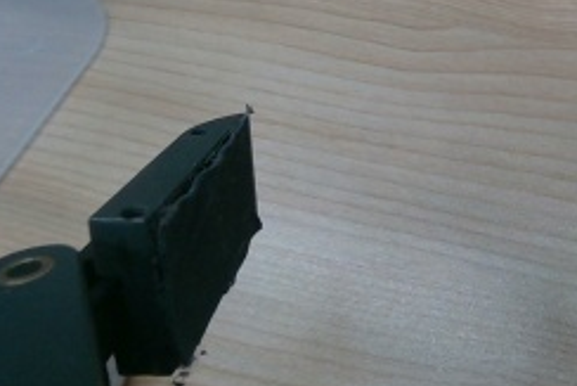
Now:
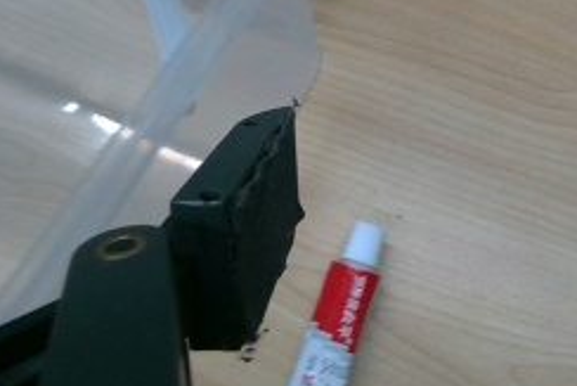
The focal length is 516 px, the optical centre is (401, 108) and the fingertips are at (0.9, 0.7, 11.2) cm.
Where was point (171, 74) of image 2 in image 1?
out of view
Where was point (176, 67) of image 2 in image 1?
out of view
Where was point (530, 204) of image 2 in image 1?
[394, 185]
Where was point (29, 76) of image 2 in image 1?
out of view
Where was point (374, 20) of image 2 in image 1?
out of view
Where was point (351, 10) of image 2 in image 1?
out of view
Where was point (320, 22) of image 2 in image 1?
out of view
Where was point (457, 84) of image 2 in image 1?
[293, 37]
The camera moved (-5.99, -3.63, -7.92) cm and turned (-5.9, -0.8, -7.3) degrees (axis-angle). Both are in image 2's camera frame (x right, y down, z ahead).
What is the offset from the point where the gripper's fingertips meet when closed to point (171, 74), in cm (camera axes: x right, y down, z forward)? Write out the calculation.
Match in image 1: out of view, so can't triangulate
Depth ~ 14.5 cm
Right of the camera = (x - centre x) * depth / focal length = (171 - 401) * 14.5 / 516 = -6.5 cm
Down from the camera = (y - centre y) * depth / focal length = (74 - 108) * 14.5 / 516 = -1.0 cm
From the fingertips = (right, down, depth) - fingertips = (-6.5, -1.0, 14.5) - (0.9, 0.7, 11.2) = (-7.4, -1.7, 3.3) cm
Between the fingers? no
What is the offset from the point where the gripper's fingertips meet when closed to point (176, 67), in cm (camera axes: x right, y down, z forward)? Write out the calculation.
Match in image 1: out of view, so can't triangulate
Depth ~ 14.6 cm
Right of the camera = (x - centre x) * depth / focal length = (176 - 401) * 14.6 / 516 = -6.4 cm
Down from the camera = (y - centre y) * depth / focal length = (67 - 108) * 14.6 / 516 = -1.2 cm
From the fingertips = (right, down, depth) - fingertips = (-6.4, -1.2, 14.6) - (0.9, 0.7, 11.2) = (-7.3, -1.9, 3.4) cm
Between the fingers? no
